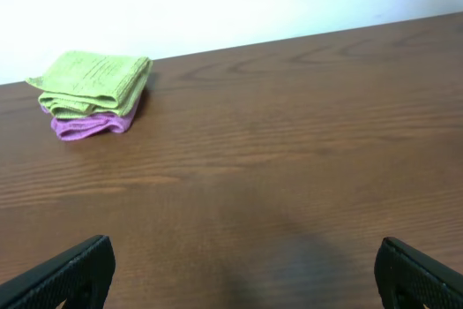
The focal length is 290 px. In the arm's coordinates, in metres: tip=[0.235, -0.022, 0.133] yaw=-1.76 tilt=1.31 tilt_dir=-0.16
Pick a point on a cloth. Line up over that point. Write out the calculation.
Cloth: pixel (92, 83)
Going straight down, the gripper lands: below the picture
Offset right in the picture ≈ -0.217 m
Offset up in the picture ≈ 0.305 m
Picture right, in the arm's axes = (cos(yaw), sin(yaw)) = (cos(-1.76), sin(-1.76)) = (-0.188, -0.982)
Picture up, in the arm's axes = (-sin(yaw), cos(yaw)) = (0.982, -0.188)
Move = offset right * picture right + offset up * picture up = -0.217 * (-0.188, -0.982) + 0.305 * (0.982, -0.188) = (0.340, 0.156) m
New position = tip + move = (0.235, -0.022) + (0.340, 0.156) = (0.575, 0.134) m
Distance to move = sqrt(0.340^2 + 0.156^2) = 0.374 m
Lined up already (within 0.02 m)? 0.374 >= 0.02, so no
